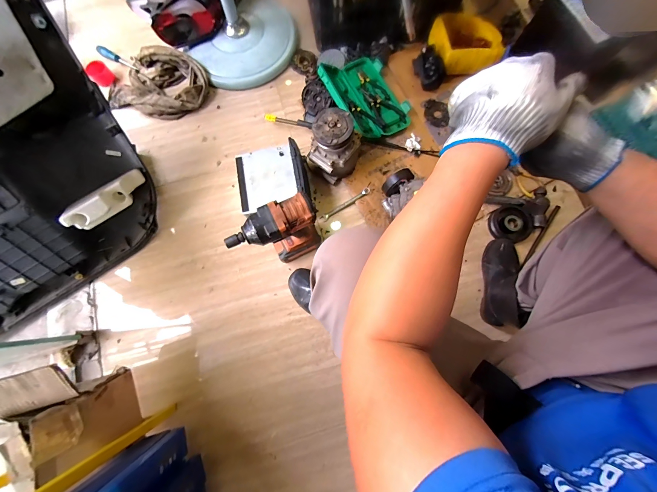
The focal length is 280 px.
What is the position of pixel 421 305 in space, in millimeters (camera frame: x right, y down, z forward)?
(79, 51, 236)

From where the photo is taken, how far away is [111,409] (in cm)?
56.5

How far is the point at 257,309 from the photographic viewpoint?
79.1cm

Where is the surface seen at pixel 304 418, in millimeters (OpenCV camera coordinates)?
(-62, 452, 723)

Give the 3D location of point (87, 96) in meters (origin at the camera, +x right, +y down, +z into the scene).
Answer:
(-0.567, -0.351, 0.650)

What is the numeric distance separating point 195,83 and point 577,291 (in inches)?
44.71

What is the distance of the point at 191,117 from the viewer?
36.69 inches

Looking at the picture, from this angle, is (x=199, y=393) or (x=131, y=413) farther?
(x=199, y=393)

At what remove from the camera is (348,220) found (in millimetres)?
855

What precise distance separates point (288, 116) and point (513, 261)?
82.8 cm

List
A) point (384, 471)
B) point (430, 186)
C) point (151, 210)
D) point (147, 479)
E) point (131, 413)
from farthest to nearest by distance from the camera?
1. point (151, 210)
2. point (131, 413)
3. point (147, 479)
4. point (430, 186)
5. point (384, 471)

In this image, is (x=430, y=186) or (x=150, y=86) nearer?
(x=430, y=186)

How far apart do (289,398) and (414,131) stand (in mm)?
893

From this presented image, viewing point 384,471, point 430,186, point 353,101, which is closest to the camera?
point 384,471

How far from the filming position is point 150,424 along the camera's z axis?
64.0 cm

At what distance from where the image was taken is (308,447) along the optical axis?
700 millimetres

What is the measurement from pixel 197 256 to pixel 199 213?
5.42 inches

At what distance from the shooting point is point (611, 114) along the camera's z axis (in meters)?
0.993

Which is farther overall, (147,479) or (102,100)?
(102,100)

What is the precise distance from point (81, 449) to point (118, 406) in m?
0.080

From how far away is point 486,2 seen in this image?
106.9 centimetres

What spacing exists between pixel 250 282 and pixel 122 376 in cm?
36.1

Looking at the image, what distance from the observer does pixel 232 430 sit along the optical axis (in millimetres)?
716
